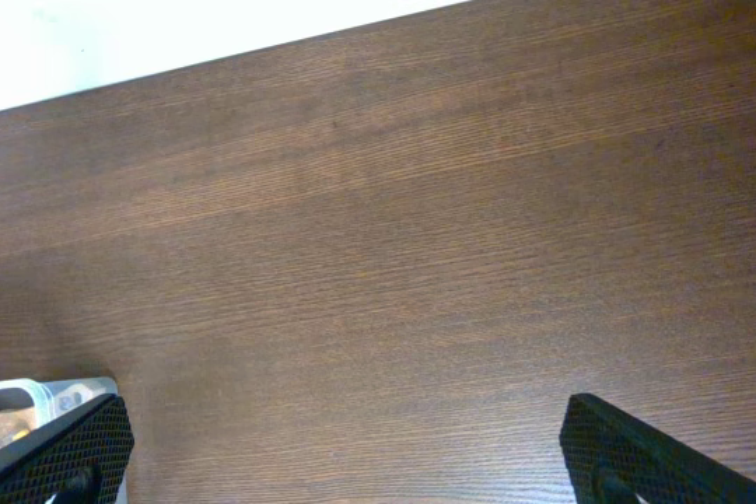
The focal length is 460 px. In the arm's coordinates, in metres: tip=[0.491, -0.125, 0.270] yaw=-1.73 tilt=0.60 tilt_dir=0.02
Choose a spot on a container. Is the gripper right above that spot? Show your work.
Container: at (53, 398)
Spot straight below the gripper: (383, 347)
Gap right in the picture ≈ -0.235 m
Gap up in the picture ≈ -0.037 m
Picture right, in the arm's axes = (cos(yaw), sin(yaw)) = (cos(-1.73), sin(-1.73)) = (-0.159, -0.987)
Picture up, in the arm's axes = (-sin(yaw), cos(yaw)) = (0.987, -0.159)
Move = gap right · picture right + gap up · picture up = -0.235 · (-0.159, -0.987) + (-0.037) · (0.987, -0.159) = (0.001, 0.238) m
Target = tip + move = (0.491, -0.125) + (0.001, 0.238) = (0.492, 0.113) m
Distance to move = √(0.001² + 0.238²) = 0.238 m
Lined up (within 0.02 m)? 0.238 ≥ 0.02, so no
